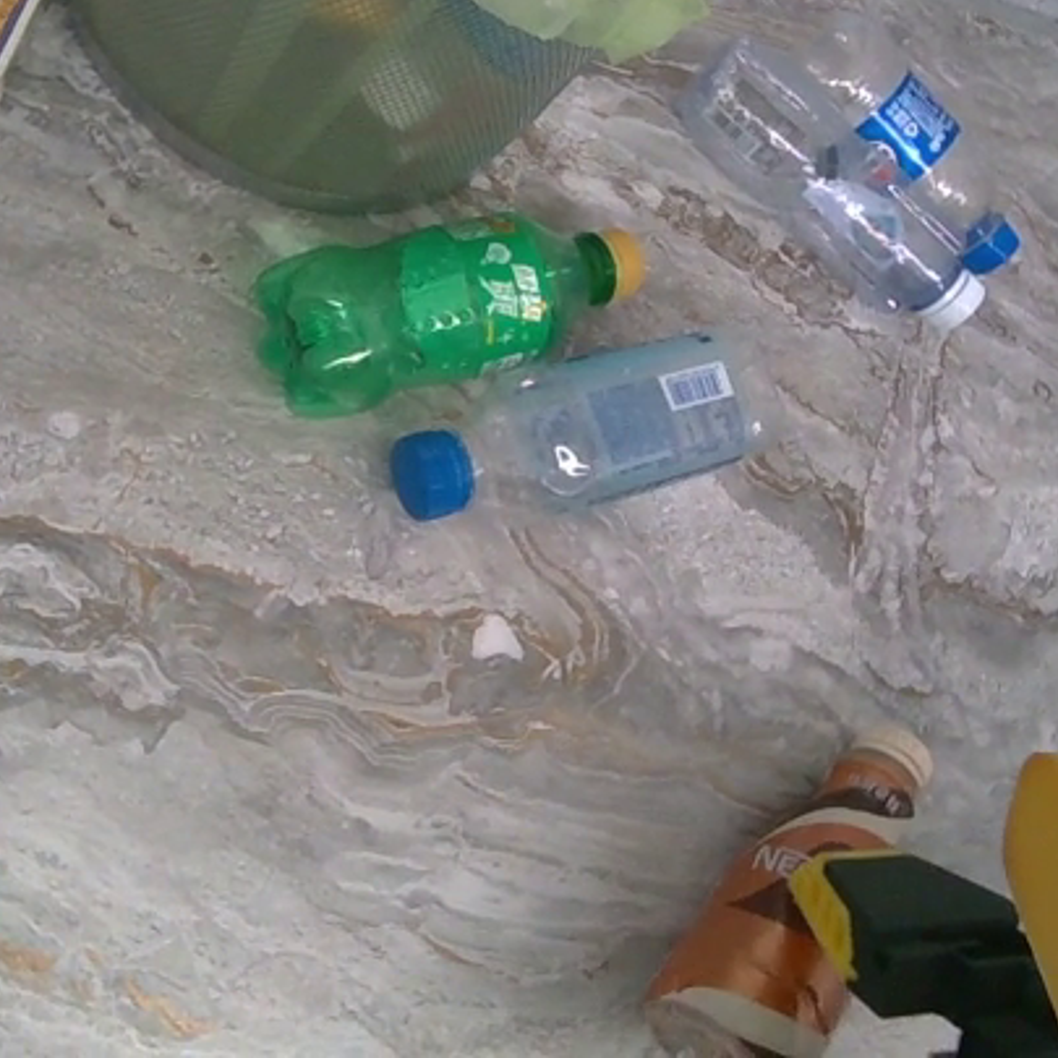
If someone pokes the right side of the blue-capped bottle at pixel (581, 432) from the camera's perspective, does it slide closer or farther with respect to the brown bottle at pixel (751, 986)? Farther.
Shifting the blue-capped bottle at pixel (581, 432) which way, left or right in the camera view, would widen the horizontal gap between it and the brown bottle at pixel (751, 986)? Left.
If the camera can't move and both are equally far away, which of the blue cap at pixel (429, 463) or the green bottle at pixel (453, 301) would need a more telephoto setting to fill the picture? The blue cap.
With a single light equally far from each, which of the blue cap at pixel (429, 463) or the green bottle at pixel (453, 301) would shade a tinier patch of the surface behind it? The blue cap.
